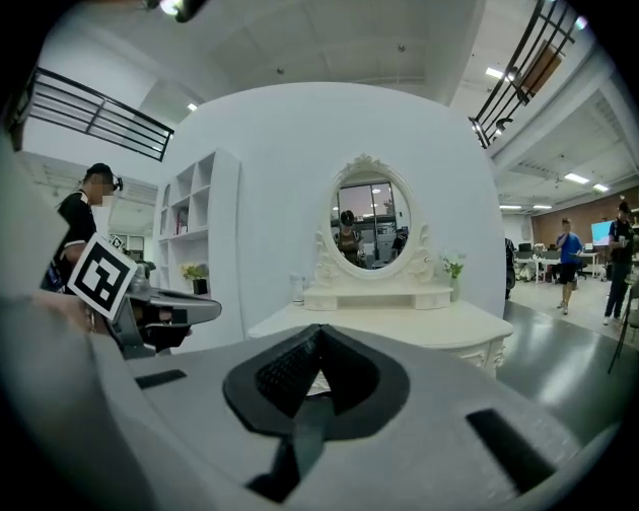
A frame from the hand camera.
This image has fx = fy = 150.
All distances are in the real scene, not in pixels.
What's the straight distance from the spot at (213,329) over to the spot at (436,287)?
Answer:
133.8 cm
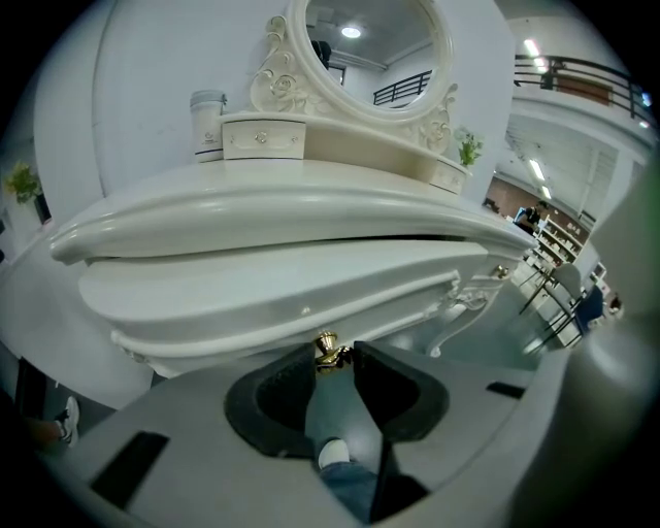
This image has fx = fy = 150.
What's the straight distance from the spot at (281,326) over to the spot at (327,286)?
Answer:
3.7 cm
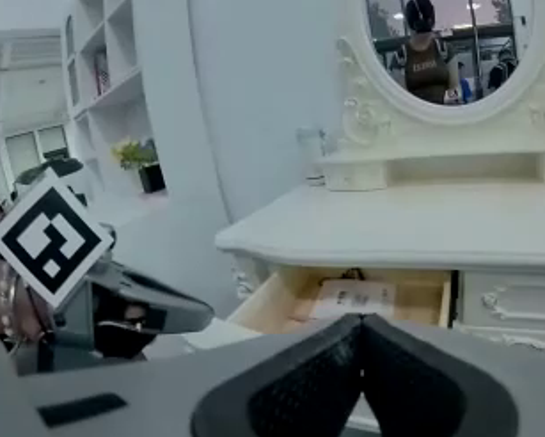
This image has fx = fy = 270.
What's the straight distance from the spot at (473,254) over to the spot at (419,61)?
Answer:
56.5 cm
